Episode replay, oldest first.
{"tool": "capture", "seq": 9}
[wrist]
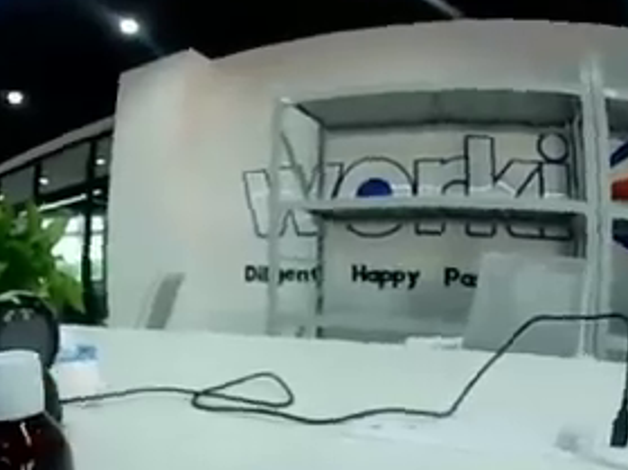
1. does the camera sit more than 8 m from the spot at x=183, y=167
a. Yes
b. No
b
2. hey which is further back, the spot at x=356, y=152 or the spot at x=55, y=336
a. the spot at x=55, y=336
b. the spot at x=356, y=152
b
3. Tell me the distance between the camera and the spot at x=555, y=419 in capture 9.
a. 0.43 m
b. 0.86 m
a
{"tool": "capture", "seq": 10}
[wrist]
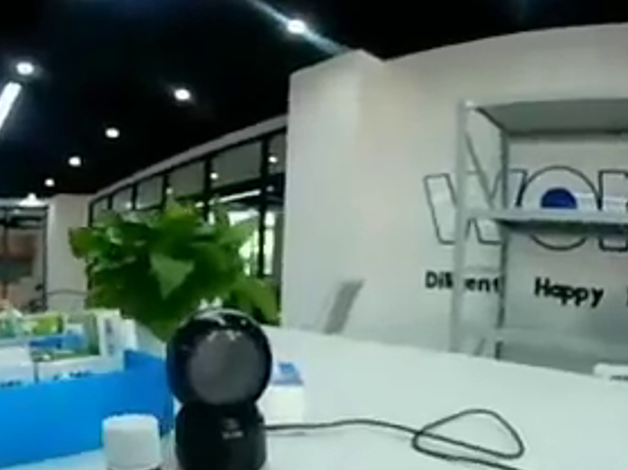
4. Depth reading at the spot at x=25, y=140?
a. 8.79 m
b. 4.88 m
b
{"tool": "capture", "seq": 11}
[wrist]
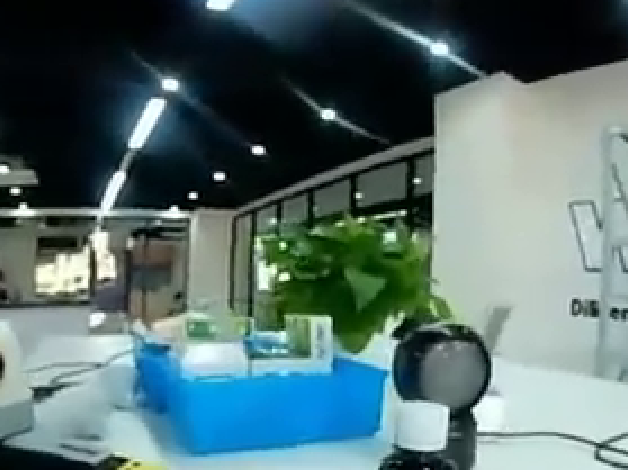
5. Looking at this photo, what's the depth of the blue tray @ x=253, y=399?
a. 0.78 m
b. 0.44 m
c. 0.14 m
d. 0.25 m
b
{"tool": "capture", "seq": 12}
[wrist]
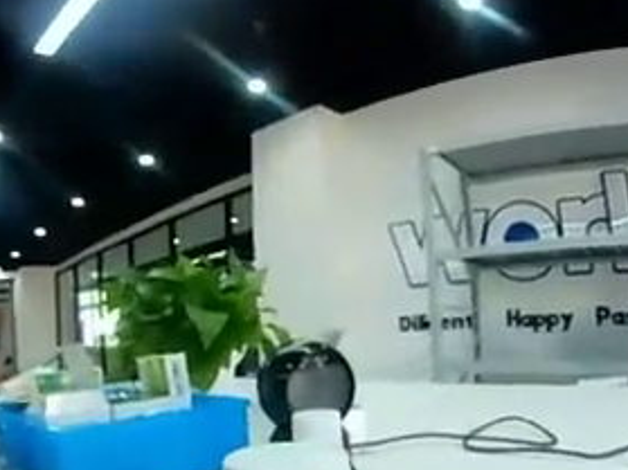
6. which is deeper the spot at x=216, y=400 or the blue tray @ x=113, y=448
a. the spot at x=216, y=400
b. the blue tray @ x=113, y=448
a
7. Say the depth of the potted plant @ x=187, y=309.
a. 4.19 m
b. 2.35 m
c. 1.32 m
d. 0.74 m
d
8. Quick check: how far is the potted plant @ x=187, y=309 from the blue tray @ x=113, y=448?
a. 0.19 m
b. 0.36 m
b
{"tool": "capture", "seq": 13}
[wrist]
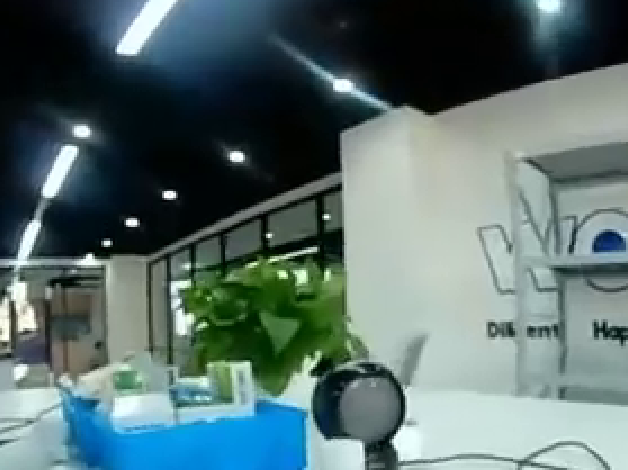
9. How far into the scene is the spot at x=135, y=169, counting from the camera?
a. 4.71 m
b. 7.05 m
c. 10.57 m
a
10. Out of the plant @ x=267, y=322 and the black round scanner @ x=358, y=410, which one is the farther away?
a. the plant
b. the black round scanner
a
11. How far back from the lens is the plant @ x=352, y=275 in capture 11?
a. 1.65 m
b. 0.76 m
b
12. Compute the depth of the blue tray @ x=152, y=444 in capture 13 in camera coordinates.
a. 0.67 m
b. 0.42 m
b
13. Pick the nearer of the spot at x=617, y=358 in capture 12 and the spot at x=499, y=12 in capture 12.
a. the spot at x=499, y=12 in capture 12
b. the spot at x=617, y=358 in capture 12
b
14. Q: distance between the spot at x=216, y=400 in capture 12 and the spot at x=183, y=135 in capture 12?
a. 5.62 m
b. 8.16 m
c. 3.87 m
c
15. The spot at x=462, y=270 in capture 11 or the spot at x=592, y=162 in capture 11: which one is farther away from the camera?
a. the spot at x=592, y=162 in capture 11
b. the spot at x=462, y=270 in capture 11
b
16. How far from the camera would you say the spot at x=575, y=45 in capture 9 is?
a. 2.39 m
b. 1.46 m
a
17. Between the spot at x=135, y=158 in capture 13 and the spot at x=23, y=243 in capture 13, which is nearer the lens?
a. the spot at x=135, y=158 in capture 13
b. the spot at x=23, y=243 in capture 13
a
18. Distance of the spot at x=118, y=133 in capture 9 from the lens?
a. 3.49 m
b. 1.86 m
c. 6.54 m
a
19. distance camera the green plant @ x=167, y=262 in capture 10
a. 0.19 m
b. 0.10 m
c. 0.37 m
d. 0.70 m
d
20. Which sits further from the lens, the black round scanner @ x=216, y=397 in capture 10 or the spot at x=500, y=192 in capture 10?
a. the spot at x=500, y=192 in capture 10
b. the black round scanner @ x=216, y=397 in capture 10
a
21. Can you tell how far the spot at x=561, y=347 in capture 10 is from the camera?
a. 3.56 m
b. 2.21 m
b
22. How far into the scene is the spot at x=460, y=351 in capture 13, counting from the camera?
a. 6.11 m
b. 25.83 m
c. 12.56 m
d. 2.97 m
d
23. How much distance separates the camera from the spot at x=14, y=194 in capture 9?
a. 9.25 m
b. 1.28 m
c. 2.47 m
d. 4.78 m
d
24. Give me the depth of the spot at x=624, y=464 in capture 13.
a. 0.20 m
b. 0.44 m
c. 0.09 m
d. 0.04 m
b
